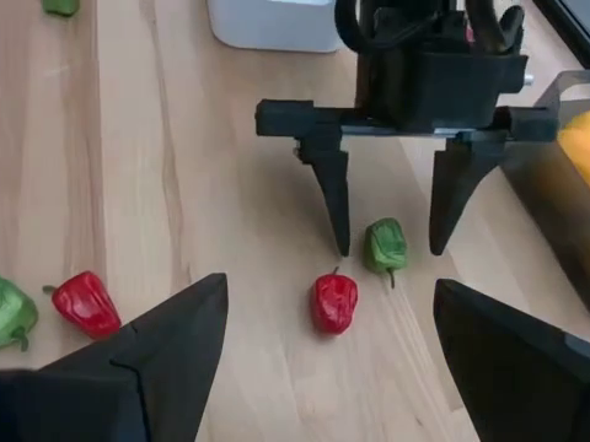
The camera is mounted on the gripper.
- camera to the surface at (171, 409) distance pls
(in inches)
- ~2.7 inches
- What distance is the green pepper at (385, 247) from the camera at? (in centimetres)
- ~26.1 centimetres
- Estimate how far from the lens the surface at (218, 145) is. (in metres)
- ~0.298 metres
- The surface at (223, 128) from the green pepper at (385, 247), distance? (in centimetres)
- ~15.2 centimetres
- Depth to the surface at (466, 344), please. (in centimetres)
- ~8.9 centimetres
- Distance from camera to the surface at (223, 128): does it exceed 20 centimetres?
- Yes
